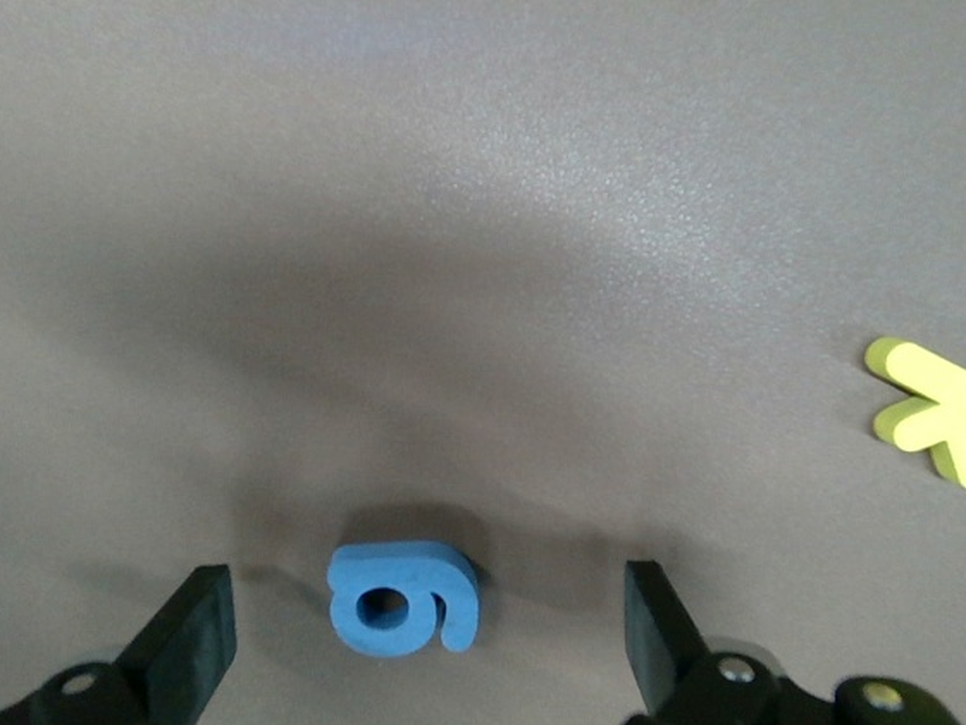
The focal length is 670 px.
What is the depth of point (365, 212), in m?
0.144
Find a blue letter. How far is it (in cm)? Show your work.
Location: (403, 594)
Endpoints: (330, 602), (478, 595)
Apparent span = √((478 − 330)² + (602 − 595)²) = 148 px
True span ≈ 3.3 cm
Depth = focal length × true span / apparent span = 670 × 3.3 / 148 = 14.9 cm
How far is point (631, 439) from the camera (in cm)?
15.0
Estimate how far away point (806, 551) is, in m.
0.154
